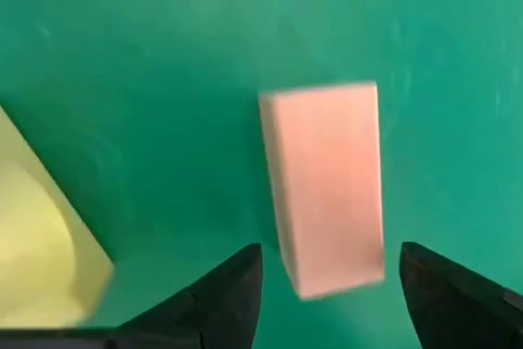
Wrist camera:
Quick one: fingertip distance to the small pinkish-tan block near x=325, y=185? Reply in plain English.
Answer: From the end effector fingertips to the small pinkish-tan block near x=325, y=185 it is 33 millimetres.
